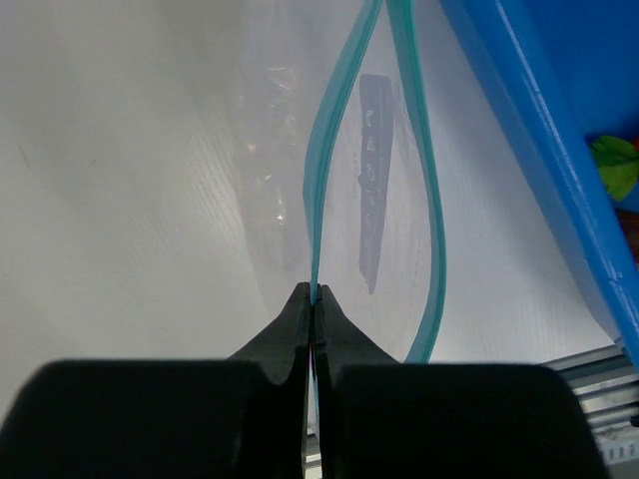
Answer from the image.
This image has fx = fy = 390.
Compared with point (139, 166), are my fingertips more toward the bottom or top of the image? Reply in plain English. The fingertips are closer to the bottom edge than point (139, 166).
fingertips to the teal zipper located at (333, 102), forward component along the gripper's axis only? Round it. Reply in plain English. Projected onto the approach axis, the distance from the fingertips to the teal zipper located at (333, 102) comes to 0.16m.
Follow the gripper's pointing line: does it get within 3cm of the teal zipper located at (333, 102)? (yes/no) yes
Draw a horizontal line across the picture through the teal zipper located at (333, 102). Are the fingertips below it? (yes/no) Yes.
